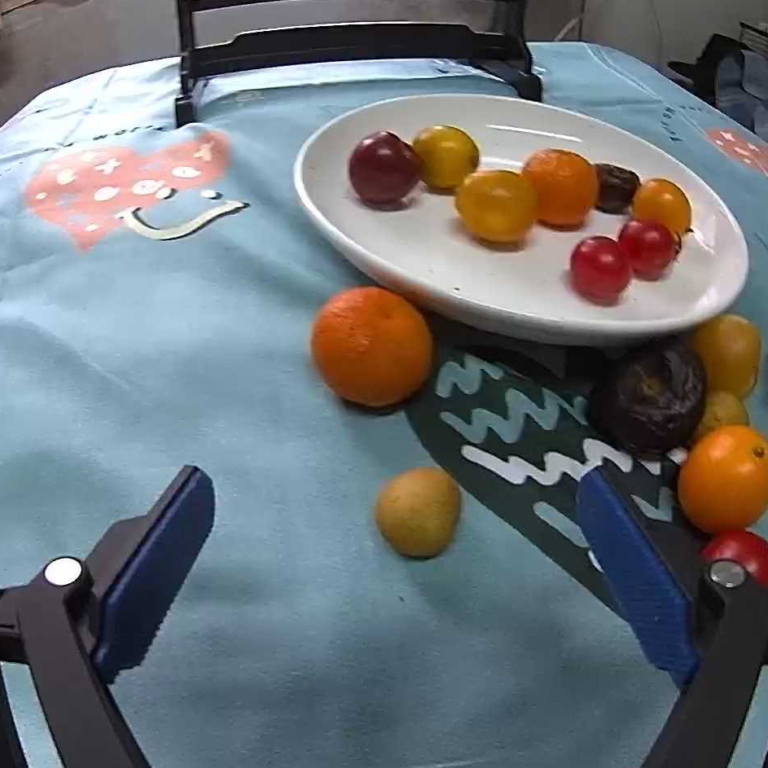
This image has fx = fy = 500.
Query: Treated as a south-up map, would the large orange at (369, 339) lie to the south of the apple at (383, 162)?
Result: No.
Query: A laser rangefinder at the camera fires one pulse that strikes both the large orange at (369, 339) and the apple. Does the reflection off the large orange at (369, 339) come back earlier?
Result: Yes.
